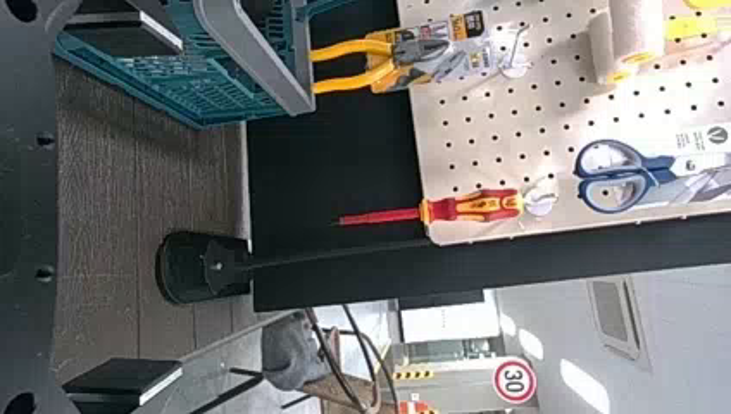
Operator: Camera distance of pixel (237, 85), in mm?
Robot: about 378 millimetres
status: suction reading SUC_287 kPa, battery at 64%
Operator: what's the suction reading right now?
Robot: SUC_287 kPa
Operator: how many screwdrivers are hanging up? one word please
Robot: one
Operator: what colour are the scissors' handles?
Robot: the scissors' handles are blue.
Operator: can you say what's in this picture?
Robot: it's a sideways view of a room where tools hang on a pegboard, with a basket near a wood-look surface and a chair and ceiling lights in the background.
